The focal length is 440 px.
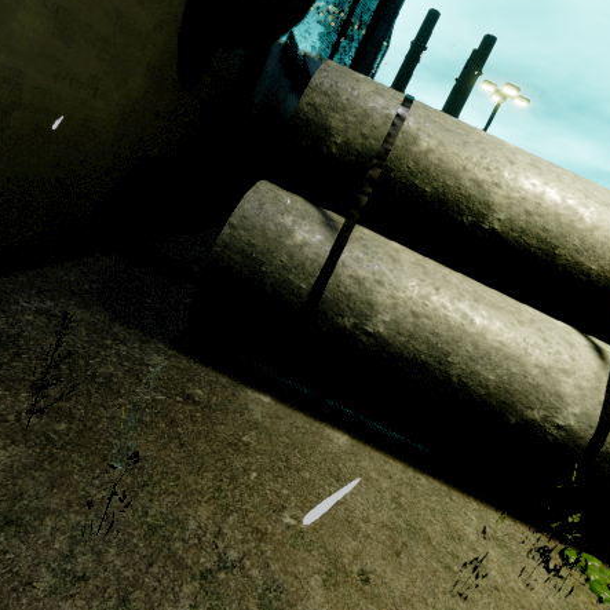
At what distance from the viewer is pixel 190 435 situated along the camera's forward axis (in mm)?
3649

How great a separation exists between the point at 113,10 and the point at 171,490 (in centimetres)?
475

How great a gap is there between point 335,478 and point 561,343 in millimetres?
2809

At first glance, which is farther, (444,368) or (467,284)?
(467,284)

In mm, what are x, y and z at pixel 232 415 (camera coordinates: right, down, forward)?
(-672, 995, 4168)

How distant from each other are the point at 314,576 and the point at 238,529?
22.2 inches

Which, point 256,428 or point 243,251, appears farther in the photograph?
point 243,251

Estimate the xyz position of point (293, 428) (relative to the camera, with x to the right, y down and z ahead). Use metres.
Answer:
(-0.11, 1.19, 4.44)

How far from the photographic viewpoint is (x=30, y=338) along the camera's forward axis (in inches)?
151

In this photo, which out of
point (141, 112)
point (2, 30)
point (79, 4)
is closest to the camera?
point (2, 30)

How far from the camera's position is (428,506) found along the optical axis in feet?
14.2

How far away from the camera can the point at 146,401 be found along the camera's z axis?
3780mm

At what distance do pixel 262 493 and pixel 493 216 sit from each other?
12.6 ft

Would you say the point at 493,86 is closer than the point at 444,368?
No

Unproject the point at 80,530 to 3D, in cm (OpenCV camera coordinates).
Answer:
(-123, 123, 253)

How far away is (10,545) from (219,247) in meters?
2.90

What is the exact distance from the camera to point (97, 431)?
3.23m

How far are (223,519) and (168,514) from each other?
37 cm

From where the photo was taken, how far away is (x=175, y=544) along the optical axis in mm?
2731

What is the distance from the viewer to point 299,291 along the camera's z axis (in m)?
4.50

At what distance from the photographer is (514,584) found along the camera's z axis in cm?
386

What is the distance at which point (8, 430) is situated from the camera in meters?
2.89

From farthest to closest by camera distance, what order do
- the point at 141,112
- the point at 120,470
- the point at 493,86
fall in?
the point at 493,86 > the point at 141,112 > the point at 120,470
